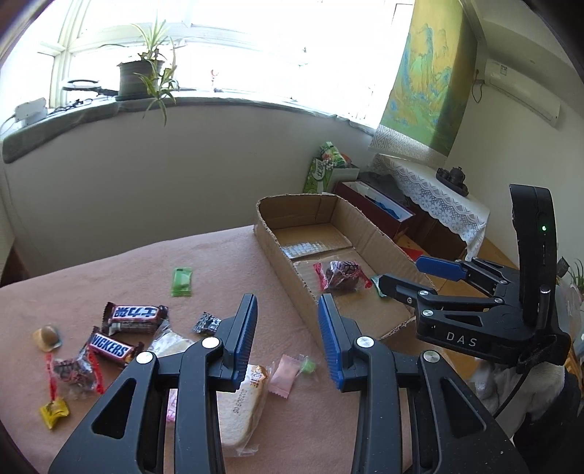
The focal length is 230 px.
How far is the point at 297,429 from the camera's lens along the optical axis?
0.500 ft

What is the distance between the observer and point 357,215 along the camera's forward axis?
1.231 ft

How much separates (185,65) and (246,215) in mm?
986

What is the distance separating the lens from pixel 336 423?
16.1 centimetres

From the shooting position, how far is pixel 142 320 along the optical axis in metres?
0.19

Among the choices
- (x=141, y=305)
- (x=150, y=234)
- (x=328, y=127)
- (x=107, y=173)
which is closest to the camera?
(x=141, y=305)

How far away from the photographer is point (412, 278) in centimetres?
28.8

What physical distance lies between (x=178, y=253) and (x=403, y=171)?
3.651ft

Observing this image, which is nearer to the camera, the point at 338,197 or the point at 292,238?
the point at 292,238

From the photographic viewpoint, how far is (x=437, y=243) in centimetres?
120.8

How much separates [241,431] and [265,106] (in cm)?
77.3

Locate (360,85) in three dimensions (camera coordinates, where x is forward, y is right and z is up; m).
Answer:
(1.601, 0.657, 1.431)

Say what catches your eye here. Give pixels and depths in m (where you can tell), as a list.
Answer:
- small green candy (375,282)
- wrapped brown cake (75,372)
- pink candy (283,376): 0.194 m
- green packet (181,281): 0.255 m
- yellow candy (53,411)
- open cardboard box (269,241): 0.287 m

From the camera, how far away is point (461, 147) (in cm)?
154.4

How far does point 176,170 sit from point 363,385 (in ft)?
2.27

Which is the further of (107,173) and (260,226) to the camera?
(107,173)

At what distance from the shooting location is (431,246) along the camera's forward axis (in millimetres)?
1245

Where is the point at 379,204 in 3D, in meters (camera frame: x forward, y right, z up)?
(0.896, 0.391, 0.163)
